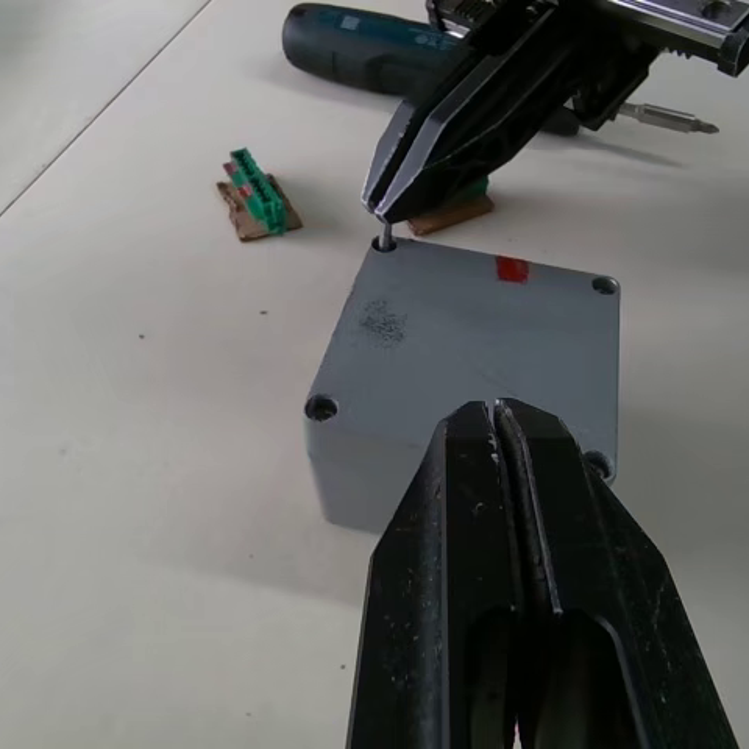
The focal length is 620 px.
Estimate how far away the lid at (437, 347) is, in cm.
16.8
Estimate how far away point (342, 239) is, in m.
0.273
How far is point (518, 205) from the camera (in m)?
0.299
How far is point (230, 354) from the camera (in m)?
0.230
